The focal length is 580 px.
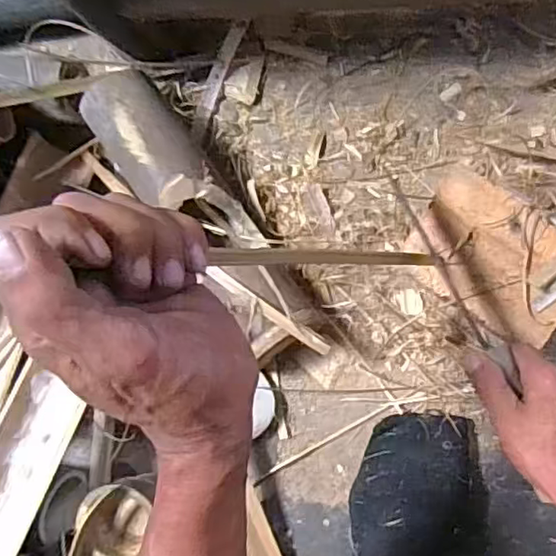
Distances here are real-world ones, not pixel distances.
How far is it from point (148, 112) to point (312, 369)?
0.949 feet

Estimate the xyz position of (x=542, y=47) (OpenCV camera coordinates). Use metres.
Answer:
(0.266, -0.231, 0.561)

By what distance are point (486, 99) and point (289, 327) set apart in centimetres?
30.6

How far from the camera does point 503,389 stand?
1.306 ft

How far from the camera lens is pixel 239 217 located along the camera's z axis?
58.2cm

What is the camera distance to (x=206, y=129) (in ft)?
2.122

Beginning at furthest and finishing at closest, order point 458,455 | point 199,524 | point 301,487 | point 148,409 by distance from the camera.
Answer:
1. point 301,487
2. point 458,455
3. point 199,524
4. point 148,409

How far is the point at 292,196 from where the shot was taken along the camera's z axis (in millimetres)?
616

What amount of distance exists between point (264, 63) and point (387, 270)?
9.95 inches

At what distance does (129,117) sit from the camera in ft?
1.946

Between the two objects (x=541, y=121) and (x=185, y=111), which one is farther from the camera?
(x=185, y=111)

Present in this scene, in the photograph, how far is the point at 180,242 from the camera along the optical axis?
0.934ft

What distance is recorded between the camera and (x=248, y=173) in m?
0.632

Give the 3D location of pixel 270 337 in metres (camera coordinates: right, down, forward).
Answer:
(-0.004, 0.055, 0.531)

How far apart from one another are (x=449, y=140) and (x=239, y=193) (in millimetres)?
222

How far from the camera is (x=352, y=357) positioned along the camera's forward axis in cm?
57.0

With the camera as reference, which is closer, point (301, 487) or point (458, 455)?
point (458, 455)

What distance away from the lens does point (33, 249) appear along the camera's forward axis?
227 mm

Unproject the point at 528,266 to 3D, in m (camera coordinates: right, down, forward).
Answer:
(0.227, -0.010, 0.497)

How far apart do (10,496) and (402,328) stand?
1.241 ft

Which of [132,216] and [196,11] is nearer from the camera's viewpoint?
[132,216]

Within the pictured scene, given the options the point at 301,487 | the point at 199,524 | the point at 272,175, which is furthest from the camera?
the point at 272,175

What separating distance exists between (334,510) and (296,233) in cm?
27.7
